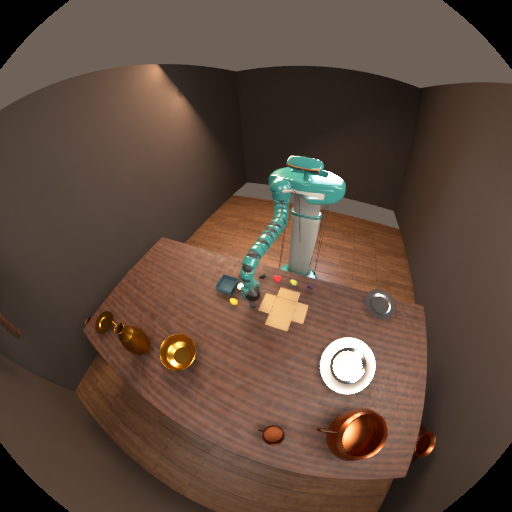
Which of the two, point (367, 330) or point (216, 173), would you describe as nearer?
point (367, 330)

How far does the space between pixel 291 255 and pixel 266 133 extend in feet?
10.096

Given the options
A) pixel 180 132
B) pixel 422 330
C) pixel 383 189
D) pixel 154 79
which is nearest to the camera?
pixel 422 330

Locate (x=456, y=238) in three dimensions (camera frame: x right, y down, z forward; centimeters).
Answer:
(215.9, -18.8, 122.9)

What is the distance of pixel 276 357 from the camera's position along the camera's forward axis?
3.286 feet

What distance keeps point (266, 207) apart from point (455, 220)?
3.225 m

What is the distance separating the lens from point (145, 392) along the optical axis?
824 mm

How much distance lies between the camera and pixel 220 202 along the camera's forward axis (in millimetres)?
3818

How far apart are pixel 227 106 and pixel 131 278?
11.621 feet

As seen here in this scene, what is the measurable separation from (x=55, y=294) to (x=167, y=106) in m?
2.648

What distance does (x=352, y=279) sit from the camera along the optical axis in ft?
7.652

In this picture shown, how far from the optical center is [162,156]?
2.123 metres

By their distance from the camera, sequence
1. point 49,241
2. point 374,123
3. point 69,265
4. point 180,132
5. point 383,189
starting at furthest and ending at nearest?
point 383,189 → point 374,123 → point 180,132 → point 69,265 → point 49,241

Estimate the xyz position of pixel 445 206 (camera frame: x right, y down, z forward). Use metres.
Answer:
(2.350, -0.614, 1.470)

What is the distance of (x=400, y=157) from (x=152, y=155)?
14.250 ft

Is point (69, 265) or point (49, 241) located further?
point (69, 265)

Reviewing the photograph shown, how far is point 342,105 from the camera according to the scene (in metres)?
2.548

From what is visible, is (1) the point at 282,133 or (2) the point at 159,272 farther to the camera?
(1) the point at 282,133

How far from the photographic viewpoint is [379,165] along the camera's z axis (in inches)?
119.51

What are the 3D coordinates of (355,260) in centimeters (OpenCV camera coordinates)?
(147.5, 6.7, 256.6)

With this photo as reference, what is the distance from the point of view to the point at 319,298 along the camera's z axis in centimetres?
126.6

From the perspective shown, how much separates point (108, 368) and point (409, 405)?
2927 millimetres

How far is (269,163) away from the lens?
4082 mm
